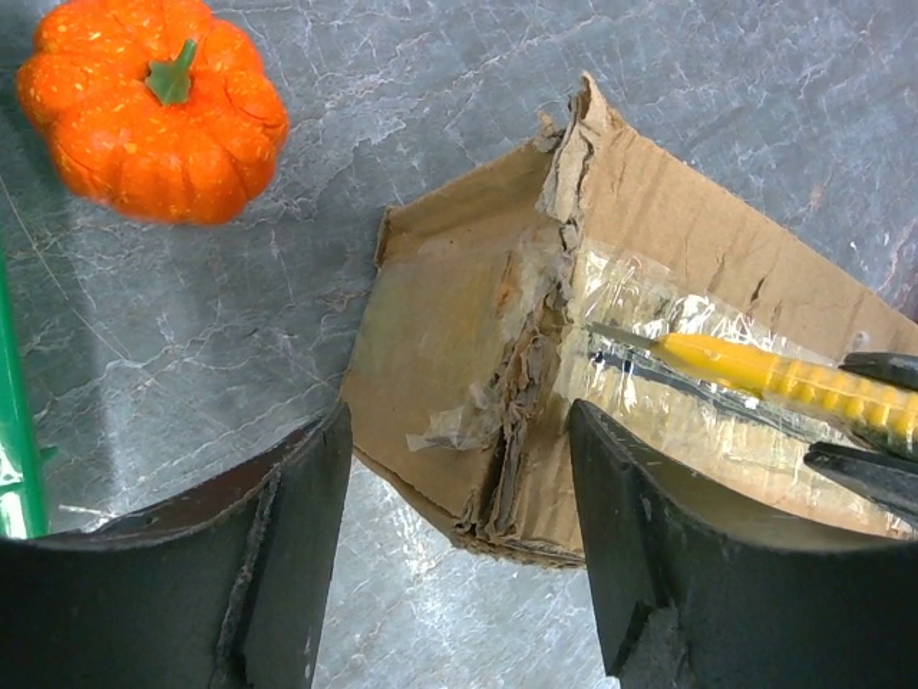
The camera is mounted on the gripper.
| fingertips to the yellow utility knife | 9 cm |
| the box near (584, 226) offset from gripper (L/R) | right: 3 cm |
| L/R of the blade near (623, 336) w.r.t. gripper | right |
| the small orange pumpkin depth along approach from fingertips | 9 cm |
| the small orange pumpkin L/R of the jaws | left |
| the box offset from fingertips along pointing direction | 3 cm |
